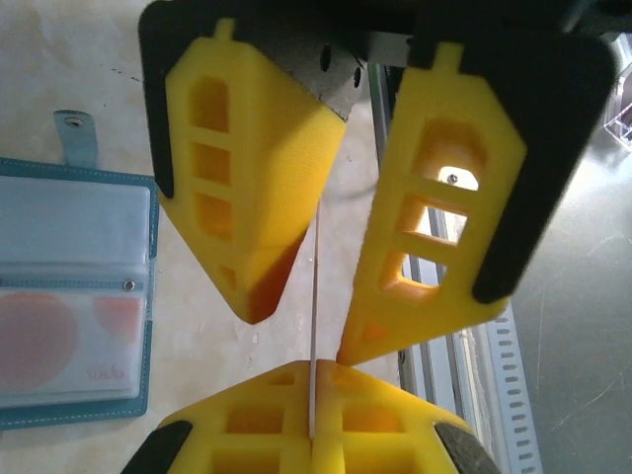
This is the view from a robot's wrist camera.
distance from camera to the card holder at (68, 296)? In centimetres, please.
About 23.2 cm.
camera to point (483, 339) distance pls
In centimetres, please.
About 36.3 cm.
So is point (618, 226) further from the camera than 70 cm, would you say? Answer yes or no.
No.
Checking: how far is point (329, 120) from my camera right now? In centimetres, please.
About 10.6 cm.
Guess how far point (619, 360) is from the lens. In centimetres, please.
About 42.8 cm.
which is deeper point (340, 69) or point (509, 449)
Point (509, 449).
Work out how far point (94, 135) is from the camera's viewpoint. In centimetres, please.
About 27.3 cm.
